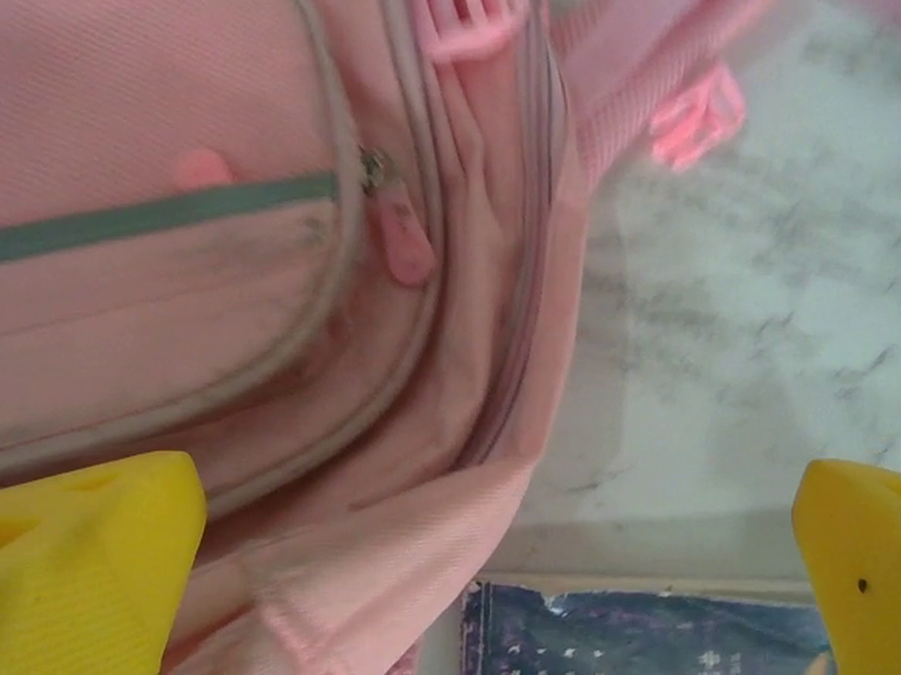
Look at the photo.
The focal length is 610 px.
The side of the image the backpack at (303,161) must move toward to reach the dark blue book at (520,632) is the right.
In this shot, the vertical image direction of the dark blue book at (520,632) with respect to the backpack at (303,161) is down.
